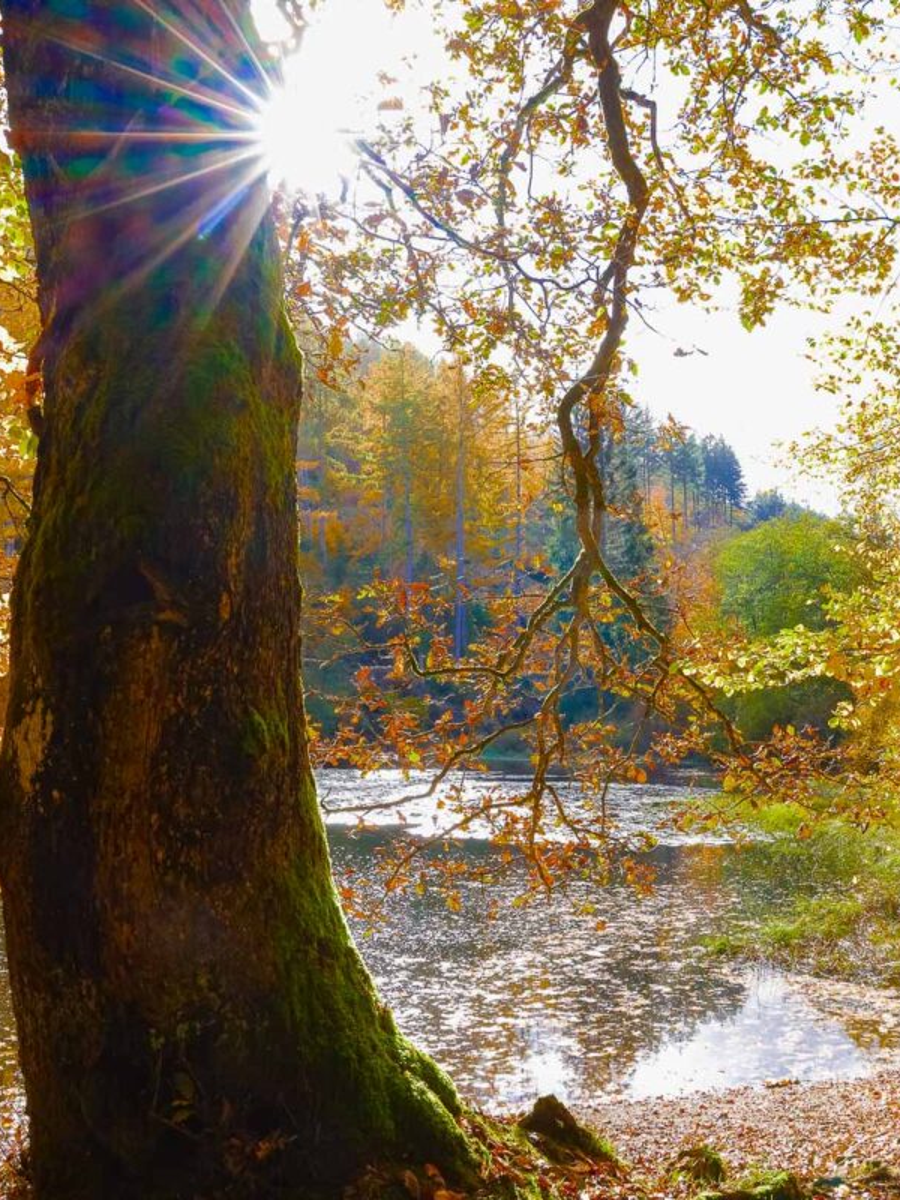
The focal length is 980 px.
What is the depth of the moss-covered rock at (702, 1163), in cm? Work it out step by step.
Edges: (670, 1165), (726, 1166)
True size ≈ 24.2 cm
Size in the image = √((726 - 670)² + (1166 - 1165)²) = 56 px
Distance = focal length · true size / size in the image = 980 · 24.2 / 56 = 423.5 cm
